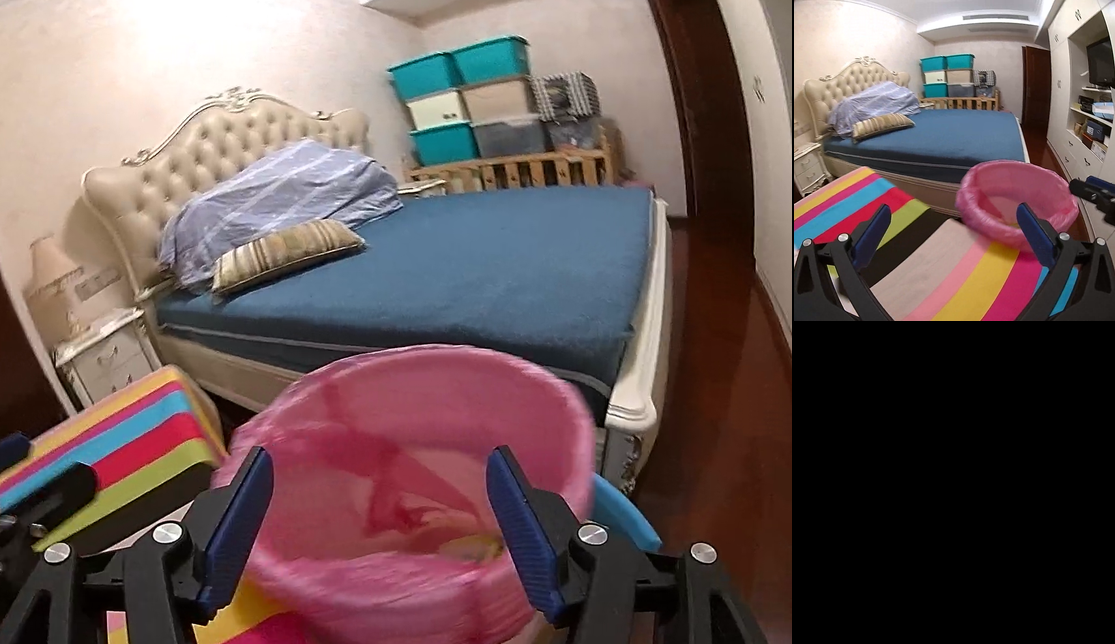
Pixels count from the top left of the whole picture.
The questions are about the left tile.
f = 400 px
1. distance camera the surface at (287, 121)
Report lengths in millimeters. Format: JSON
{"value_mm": 2348}
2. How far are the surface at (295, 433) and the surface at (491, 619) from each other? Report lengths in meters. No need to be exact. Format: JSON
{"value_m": 0.21}
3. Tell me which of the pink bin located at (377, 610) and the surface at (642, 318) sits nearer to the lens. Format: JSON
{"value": "pink bin located at (377, 610)"}
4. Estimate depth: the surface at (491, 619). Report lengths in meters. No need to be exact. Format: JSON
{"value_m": 0.15}
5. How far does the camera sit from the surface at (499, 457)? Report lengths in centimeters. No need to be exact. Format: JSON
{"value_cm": 11}
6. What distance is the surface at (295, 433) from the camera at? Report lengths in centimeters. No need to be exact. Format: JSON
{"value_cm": 31}
